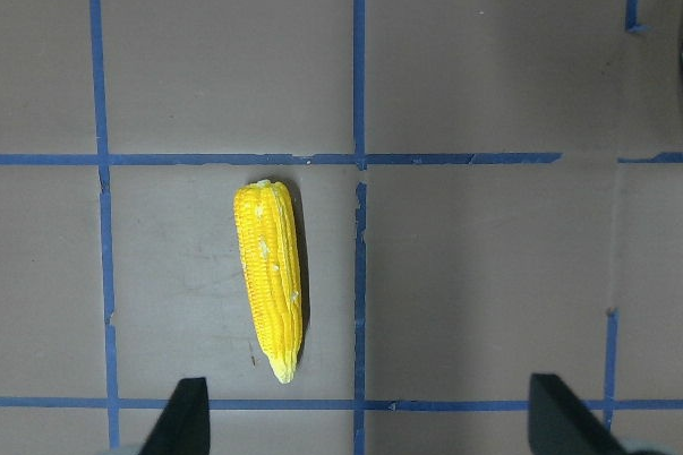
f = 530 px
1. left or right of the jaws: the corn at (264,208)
left
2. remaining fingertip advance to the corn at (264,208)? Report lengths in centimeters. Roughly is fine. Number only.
29
